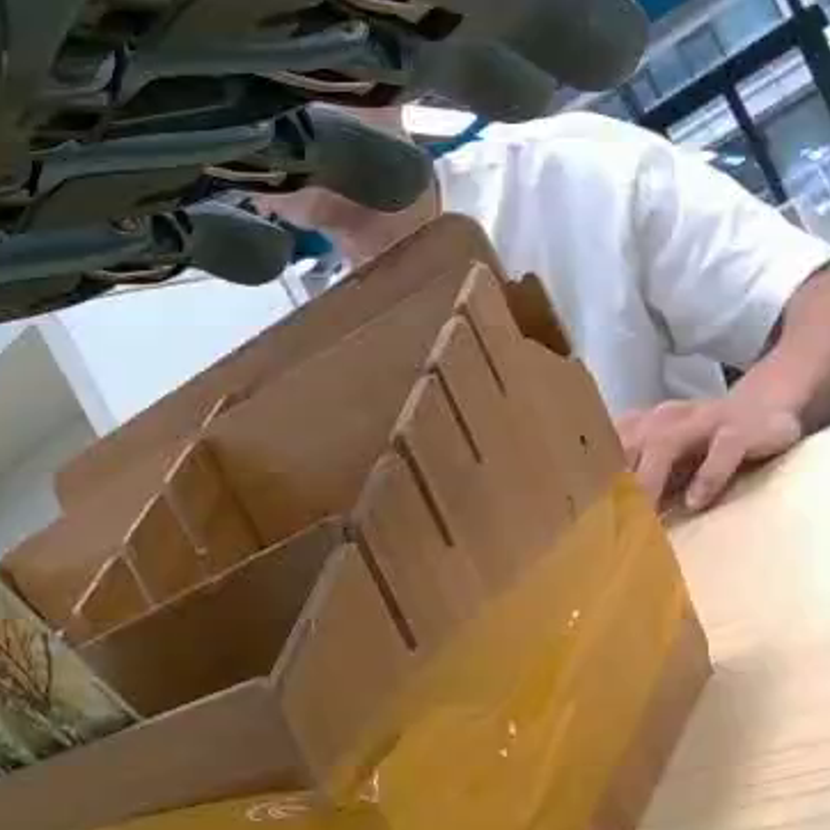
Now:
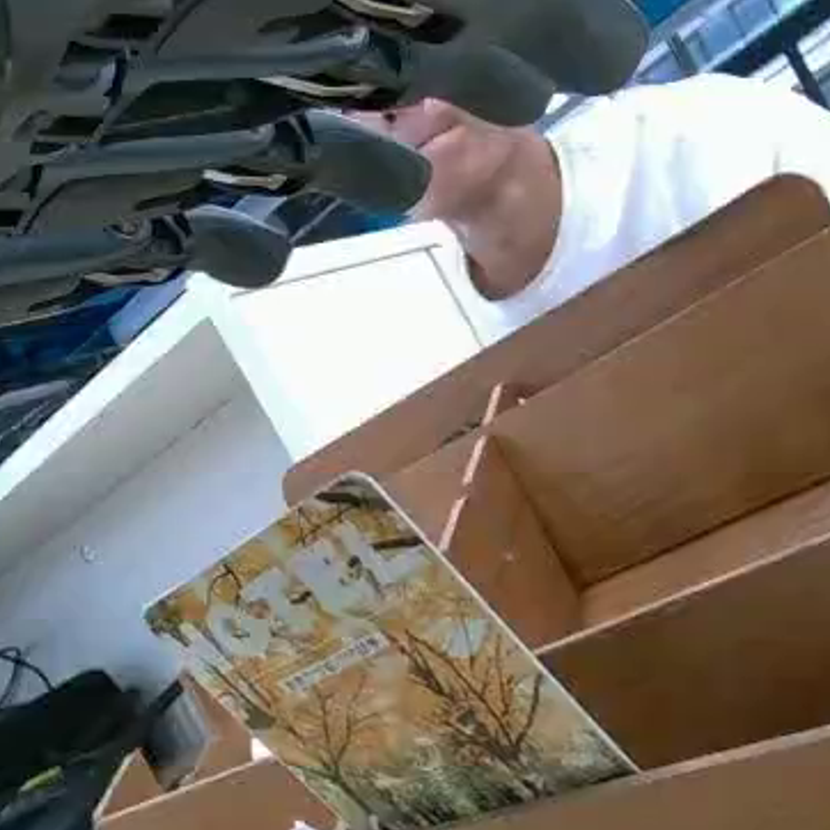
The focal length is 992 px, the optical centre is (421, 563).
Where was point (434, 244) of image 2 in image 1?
hidden
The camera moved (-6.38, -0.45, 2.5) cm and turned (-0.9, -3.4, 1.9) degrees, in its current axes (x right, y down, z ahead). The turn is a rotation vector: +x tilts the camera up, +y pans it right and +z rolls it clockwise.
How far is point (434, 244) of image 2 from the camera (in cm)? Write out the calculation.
Match in image 1: hidden, so can't triangulate
Depth ~ 59.3 cm
